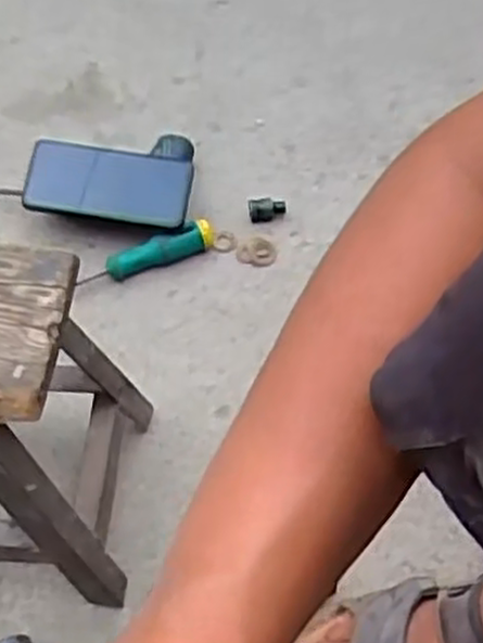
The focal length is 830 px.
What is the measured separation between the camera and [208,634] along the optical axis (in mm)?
231

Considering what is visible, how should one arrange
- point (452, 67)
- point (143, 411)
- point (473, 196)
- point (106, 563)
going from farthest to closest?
point (452, 67) → point (143, 411) → point (106, 563) → point (473, 196)

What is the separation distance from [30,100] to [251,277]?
292mm

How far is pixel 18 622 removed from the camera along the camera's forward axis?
24.24 inches

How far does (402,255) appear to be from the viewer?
0.285 meters

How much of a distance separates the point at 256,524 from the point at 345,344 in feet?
0.223

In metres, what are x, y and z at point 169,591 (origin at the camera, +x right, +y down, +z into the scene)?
(-0.022, 0.083, 0.246)

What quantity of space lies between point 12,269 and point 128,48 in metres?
0.476

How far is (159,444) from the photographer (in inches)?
28.09

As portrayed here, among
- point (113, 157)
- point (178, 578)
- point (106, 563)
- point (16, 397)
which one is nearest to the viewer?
point (178, 578)

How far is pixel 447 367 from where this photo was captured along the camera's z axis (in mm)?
227

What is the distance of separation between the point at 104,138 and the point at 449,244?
26.18 inches

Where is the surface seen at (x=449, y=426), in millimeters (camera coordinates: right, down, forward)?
(58, 29, 229)

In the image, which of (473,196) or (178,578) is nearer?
(178,578)

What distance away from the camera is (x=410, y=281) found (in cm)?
28.0

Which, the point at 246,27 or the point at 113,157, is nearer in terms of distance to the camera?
the point at 113,157

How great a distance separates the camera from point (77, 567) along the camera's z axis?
584mm

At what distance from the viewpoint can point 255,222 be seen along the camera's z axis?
825 millimetres

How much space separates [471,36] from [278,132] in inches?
9.24

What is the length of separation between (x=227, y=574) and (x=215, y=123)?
68.4cm

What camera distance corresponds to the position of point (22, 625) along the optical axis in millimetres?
615

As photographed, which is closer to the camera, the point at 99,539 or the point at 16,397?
the point at 16,397

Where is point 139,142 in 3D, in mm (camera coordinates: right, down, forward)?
(-105, -181, 896)
